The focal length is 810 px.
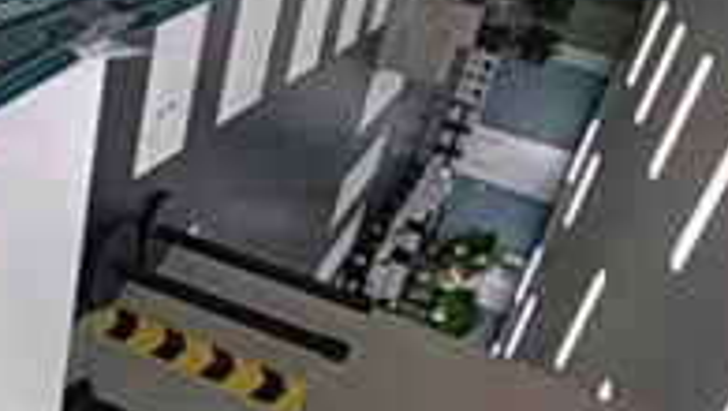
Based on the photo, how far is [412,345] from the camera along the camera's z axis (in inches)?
126.64

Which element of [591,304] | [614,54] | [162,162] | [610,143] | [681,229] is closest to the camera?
[162,162]

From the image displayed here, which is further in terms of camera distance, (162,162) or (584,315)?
(584,315)

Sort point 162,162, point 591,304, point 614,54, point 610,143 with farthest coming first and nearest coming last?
1. point 614,54
2. point 610,143
3. point 591,304
4. point 162,162

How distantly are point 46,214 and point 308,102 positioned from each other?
4.319m

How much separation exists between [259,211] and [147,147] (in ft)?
6.439

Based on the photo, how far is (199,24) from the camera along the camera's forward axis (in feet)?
9.452

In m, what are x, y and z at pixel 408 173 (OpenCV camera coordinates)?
(0.633, -0.479, 13.108)

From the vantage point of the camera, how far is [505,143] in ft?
51.479

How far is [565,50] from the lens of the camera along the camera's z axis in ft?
49.652

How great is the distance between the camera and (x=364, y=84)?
6.544 meters

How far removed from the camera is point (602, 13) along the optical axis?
14871mm

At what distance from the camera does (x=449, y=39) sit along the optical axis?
22.777 feet

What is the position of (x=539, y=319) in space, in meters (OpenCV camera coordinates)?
(2.356, 1.601, 11.814)

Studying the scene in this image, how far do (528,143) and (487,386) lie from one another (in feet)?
42.207

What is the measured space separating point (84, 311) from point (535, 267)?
12362 millimetres

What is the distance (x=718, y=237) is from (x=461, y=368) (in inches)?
134.17

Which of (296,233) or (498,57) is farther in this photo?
(498,57)

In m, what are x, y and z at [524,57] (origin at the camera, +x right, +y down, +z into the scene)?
(2.680, -2.540, 15.132)

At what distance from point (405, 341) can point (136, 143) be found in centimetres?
131.5

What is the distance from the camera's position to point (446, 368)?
313.7 centimetres

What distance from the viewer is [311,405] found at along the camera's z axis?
275.0 cm

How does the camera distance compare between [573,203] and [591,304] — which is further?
[573,203]
